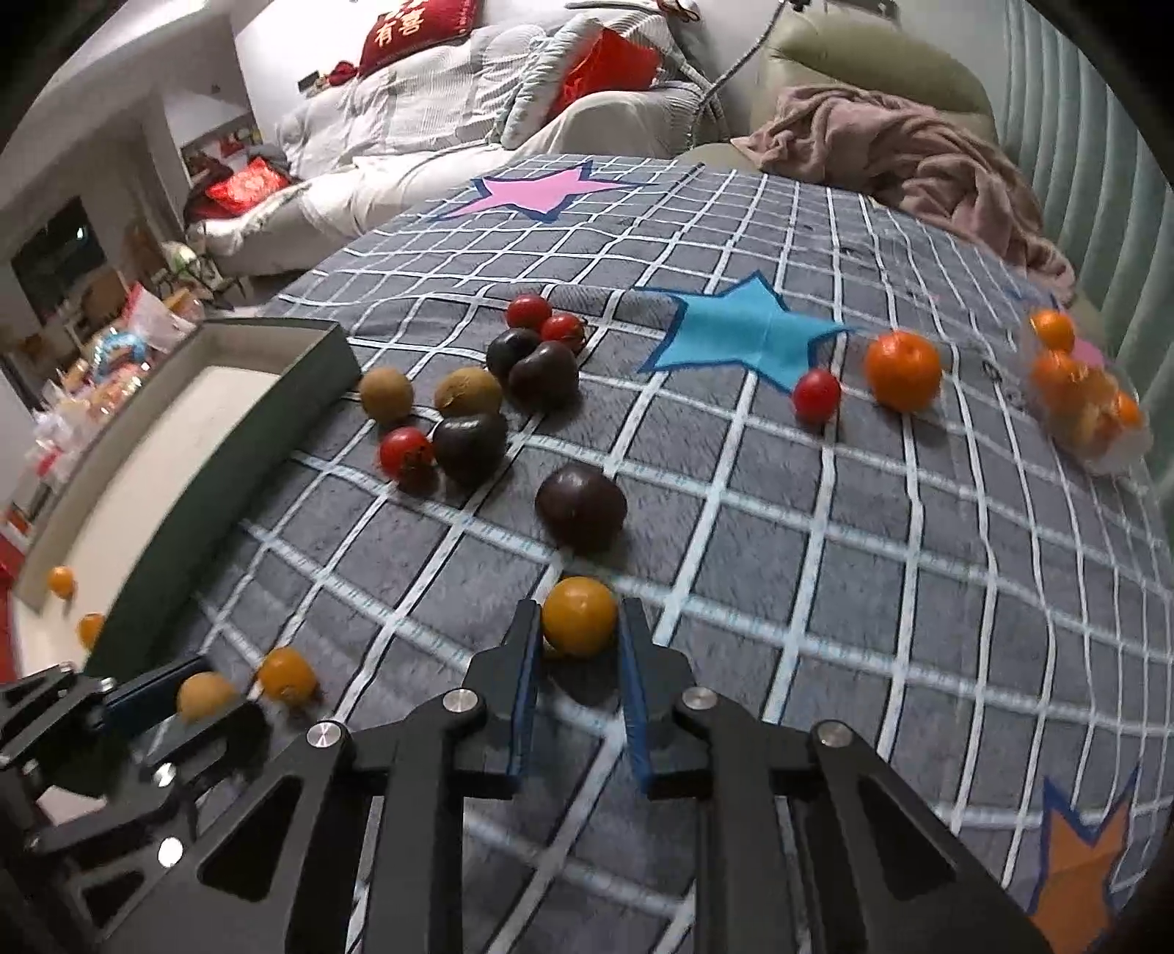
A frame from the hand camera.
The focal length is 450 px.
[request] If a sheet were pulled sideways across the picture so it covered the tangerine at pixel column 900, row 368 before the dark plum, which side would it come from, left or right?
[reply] right
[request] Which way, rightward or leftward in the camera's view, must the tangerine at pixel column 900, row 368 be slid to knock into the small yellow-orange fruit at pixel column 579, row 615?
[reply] leftward
